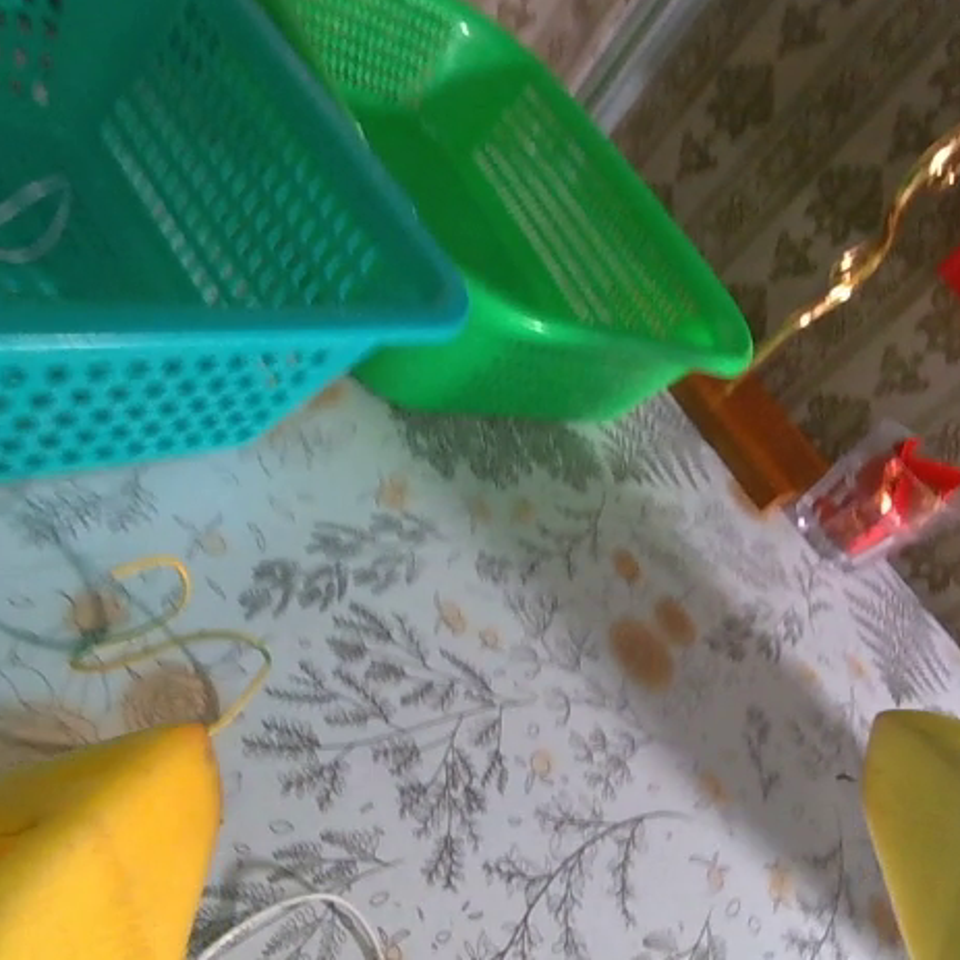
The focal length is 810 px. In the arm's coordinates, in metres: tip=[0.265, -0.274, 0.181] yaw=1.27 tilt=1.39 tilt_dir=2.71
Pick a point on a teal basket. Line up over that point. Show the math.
Teal basket: pixel (239, 253)
Where the gripper would land: below the picture
Offset right in the picture ≈ -0.070 m
Offset up in the picture ≈ 0.264 m
Picture right, in the arm's axes = (cos(yaw), sin(yaw)) = (cos(1.27), sin(1.27)) = (0.296, 0.955)
Picture up, in the arm's axes = (-sin(yaw), cos(yaw)) = (-0.955, 0.296)
Move = offset right · picture right + offset up · picture up = -0.070 · (0.296, 0.955) + 0.264 · (-0.955, 0.296) = (-0.273, 0.011) m
Goal = tip + move = (0.265, -0.274) + (-0.273, 0.011) = (-0.008, -0.263) m
Length of the move = √((-0.273)² + 0.011²) = 0.273 m
Lined up already (within 0.02 m)? 0.273 ≥ 0.02, so no
